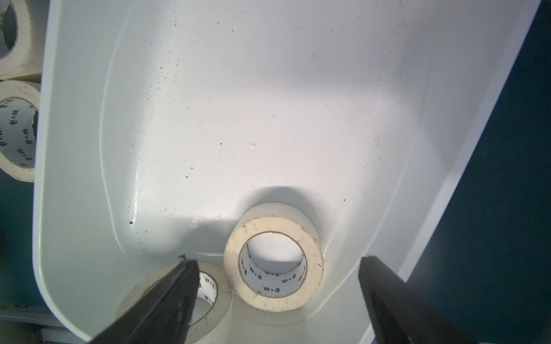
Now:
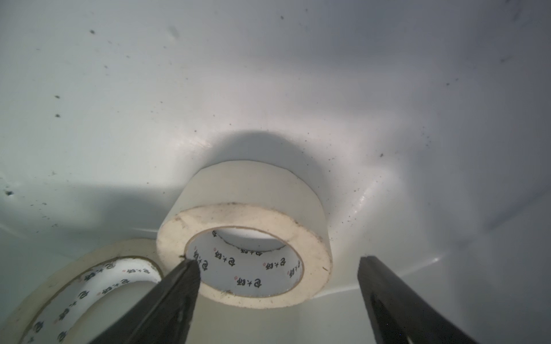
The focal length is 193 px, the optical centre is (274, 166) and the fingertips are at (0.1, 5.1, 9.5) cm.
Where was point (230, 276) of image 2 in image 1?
[259, 284]
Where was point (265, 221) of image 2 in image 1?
[287, 227]
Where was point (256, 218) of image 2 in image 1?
[283, 225]
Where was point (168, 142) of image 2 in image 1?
[237, 191]
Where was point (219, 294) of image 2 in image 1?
[252, 295]
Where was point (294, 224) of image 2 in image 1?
[301, 229]
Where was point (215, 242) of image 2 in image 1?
[250, 261]
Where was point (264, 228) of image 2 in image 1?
[286, 232]
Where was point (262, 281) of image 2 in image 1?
[280, 288]
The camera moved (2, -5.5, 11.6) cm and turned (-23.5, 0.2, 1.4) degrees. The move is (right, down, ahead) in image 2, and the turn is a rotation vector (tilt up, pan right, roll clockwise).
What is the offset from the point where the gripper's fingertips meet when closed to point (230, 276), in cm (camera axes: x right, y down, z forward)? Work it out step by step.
In image 1: (259, 284)
Lens distortion: small
With the camera's turn undone = (259, 284) rotated by (23.5, -0.2, -1.4) degrees = (262, 193)
Shift in y = 193 - 276 = -83 px
Pixels from centre = 193 - 166 = 27 px
Depth = (focal length * move down - pixels from centre * move ahead) / shift = (193 * (-5.5) - 27 * 11.6) / (-83) = (-1061.5 - 313.2) / (-83) = -1374.7 / (-83) = 16.6 cm
Right of the camera ~ -3.7 cm
Down from the camera ~ 8.9 cm
From the fingertips = (right, down, depth) - fingertips = (-3.7, 8.9, 16.6) - (0.1, 5.1, 9.5) = (-3.8, 3.8, 7.1) cm
Is that point where the fingertips would close? no
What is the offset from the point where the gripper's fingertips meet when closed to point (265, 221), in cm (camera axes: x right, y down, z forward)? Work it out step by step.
In image 1: (287, 227)
Lens distortion: small
With the camera's turn undone = (287, 227) rotated by (23.5, -0.2, -1.4) degrees = (286, 146)
Shift in y = 146 - 221 = -75 px
Pixels from centre = 146 - 166 = -20 px
Depth = (focal length * move down - pixels from centre * move ahead) / shift = (193 * (-5.5) - (-20) * 11.6) / (-75) = (-1061.5 - (-232)) / (-75) = -829.5 / (-75) = 11.1 cm
Right of the camera ~ -0.5 cm
Down from the camera ~ 2.9 cm
From the fingertips = (right, down, depth) - fingertips = (-0.5, 2.9, 11.1) - (0.1, 5.1, 9.5) = (-0.6, -2.2, 1.6) cm
Is that point where the fingertips would close? no
